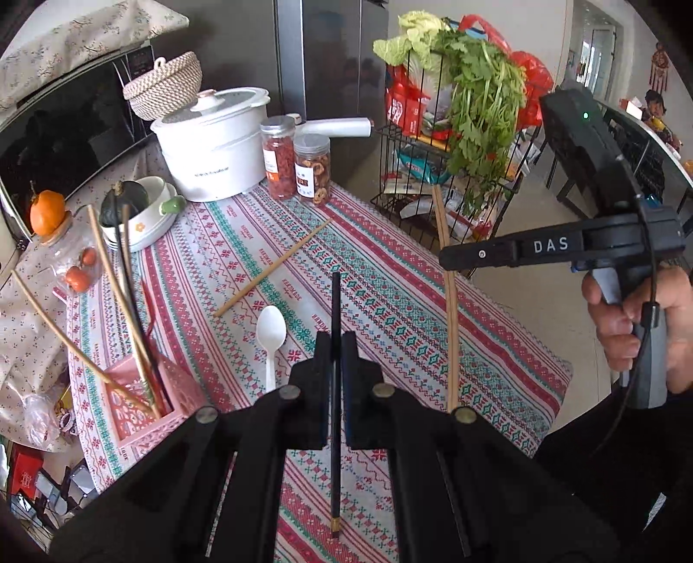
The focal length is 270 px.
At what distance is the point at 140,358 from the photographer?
0.17m

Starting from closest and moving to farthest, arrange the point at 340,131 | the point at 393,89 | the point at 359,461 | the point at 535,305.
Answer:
the point at 359,461
the point at 393,89
the point at 340,131
the point at 535,305

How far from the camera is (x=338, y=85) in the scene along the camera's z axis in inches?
26.63

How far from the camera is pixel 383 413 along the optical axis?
0.246 ft

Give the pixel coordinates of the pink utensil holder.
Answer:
(143, 403)

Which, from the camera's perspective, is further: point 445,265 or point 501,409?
point 501,409

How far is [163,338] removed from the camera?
294mm

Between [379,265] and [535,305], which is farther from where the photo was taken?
[535,305]

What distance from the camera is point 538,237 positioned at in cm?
10.4

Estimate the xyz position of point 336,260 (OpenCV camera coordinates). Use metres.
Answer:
(0.002, -0.017, 0.382)

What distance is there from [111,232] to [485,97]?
0.59 meters

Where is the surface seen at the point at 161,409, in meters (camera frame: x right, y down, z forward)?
(-0.161, 0.128, 0.185)

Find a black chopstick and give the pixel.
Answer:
[335,433]

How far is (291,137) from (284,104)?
0.28 metres

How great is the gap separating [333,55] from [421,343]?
76.0cm

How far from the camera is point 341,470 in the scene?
0.21m

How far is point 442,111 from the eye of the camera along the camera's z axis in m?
0.37

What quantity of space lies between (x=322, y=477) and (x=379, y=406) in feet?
0.66

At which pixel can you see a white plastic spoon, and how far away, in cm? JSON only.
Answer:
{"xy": [271, 342], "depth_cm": 29.0}

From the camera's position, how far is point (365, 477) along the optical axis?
20.0cm

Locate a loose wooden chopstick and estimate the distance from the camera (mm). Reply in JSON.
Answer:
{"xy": [273, 268], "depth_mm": 371}

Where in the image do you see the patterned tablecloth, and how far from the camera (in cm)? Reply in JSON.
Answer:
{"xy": [390, 277], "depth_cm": 36.1}
